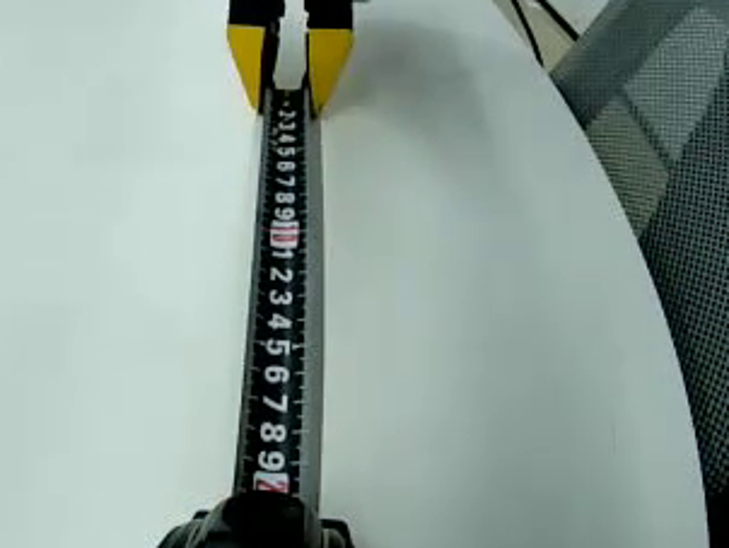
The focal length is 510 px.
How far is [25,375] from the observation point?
16.3 centimetres

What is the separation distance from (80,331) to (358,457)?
0.388 ft

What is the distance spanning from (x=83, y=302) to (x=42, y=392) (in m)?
0.04

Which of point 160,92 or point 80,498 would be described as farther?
point 160,92

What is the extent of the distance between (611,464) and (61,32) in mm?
479

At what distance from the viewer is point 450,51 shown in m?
0.35

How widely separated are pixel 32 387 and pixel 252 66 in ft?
0.62

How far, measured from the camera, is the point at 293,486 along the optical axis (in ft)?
0.50

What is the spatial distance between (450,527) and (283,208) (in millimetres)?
144

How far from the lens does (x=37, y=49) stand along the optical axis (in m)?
0.33

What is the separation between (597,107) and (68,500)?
385mm

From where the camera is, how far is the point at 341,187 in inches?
9.52

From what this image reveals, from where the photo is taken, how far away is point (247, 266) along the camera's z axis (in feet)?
0.68

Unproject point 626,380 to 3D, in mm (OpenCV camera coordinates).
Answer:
(117, 39, 200)

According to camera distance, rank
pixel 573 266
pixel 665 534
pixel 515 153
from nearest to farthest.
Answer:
pixel 665 534, pixel 573 266, pixel 515 153

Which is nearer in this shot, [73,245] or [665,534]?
[665,534]

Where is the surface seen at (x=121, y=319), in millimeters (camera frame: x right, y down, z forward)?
(-94, 16, 183)

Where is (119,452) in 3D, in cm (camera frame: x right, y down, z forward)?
(-8.3, 6.0, 15.1)

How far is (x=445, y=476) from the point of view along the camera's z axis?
0.539 ft

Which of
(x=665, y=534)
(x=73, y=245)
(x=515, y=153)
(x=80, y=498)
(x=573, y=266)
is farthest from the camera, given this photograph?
(x=515, y=153)

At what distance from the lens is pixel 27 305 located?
0.18 m

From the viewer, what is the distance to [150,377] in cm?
17.0

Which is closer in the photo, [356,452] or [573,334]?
[356,452]
